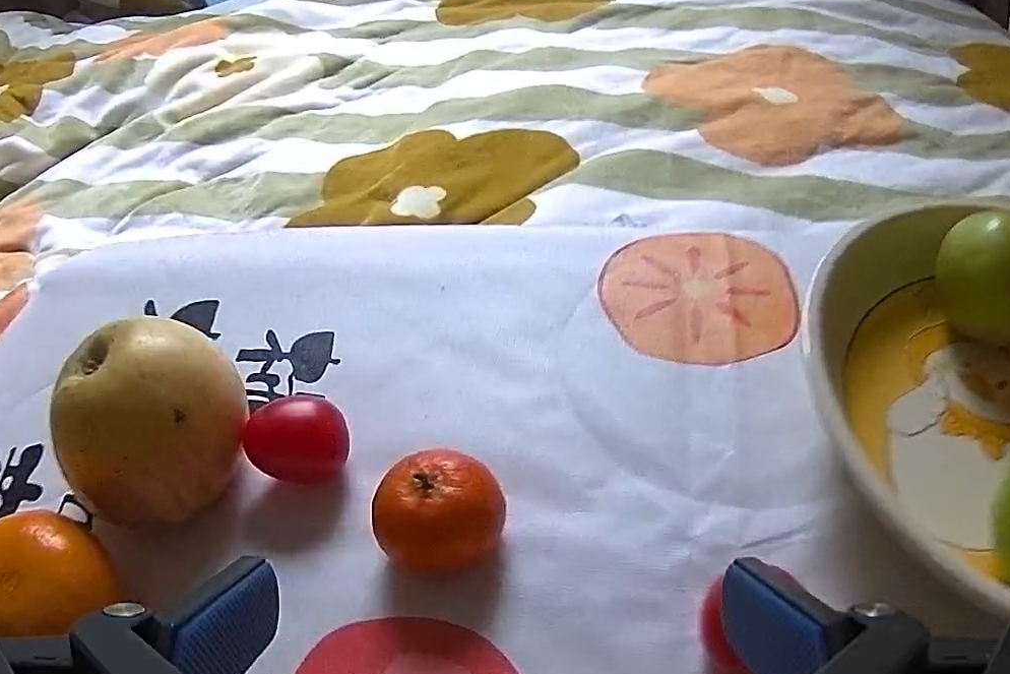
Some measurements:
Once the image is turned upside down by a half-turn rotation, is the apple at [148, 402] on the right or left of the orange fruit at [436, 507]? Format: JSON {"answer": "right"}
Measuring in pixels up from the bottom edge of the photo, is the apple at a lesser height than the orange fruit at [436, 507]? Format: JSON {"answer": "no"}
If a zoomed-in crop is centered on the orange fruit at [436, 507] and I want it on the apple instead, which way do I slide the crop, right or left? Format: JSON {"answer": "left"}
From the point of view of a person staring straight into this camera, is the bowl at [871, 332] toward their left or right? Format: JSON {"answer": "left"}
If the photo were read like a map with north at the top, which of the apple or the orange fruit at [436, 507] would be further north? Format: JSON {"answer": "the apple"}
